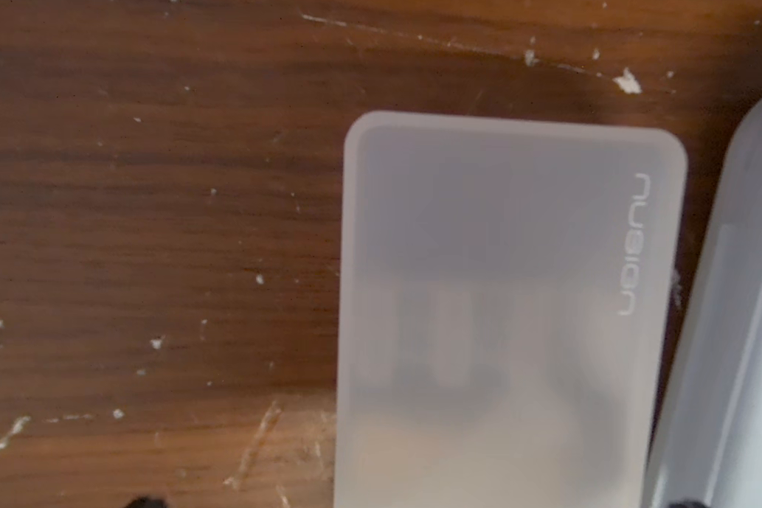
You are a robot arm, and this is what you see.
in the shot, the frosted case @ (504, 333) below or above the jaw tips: above
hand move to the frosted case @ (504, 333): right: 1.8 cm, then up: 2.2 cm, then forward: 1.9 cm
